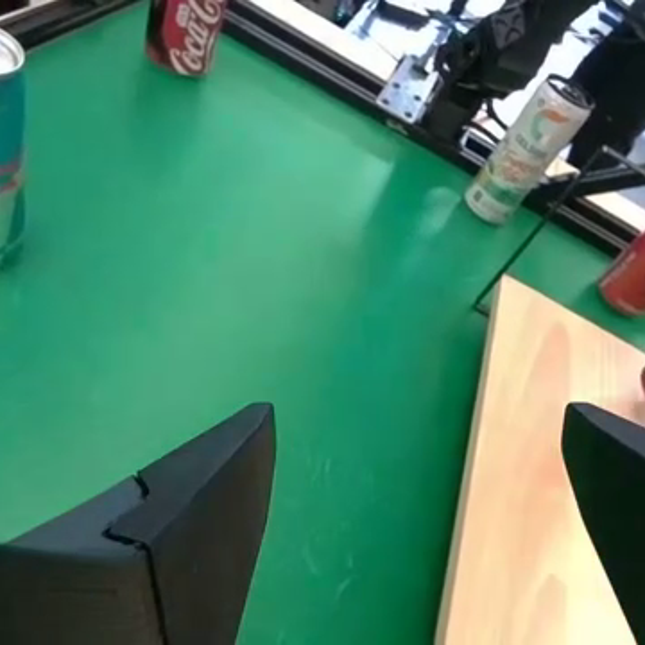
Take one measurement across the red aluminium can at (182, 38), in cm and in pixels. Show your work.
Real span: about 6.8 cm
Endpoints: (147, 38), (215, 38)
Span in the image = 215 - 147 = 68 px
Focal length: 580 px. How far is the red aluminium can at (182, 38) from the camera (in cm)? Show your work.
Depth = focal length * real span / span in the image = 580 * 6.8 / 68 = 58.0 cm
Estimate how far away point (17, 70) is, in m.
0.28
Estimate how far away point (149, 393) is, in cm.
35.2
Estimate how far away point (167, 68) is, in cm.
59.1
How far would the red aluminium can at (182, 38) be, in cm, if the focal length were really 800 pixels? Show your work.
Depth = focal length * real span / span in the image = 800 * 6.8 / 68 = 80.0 cm
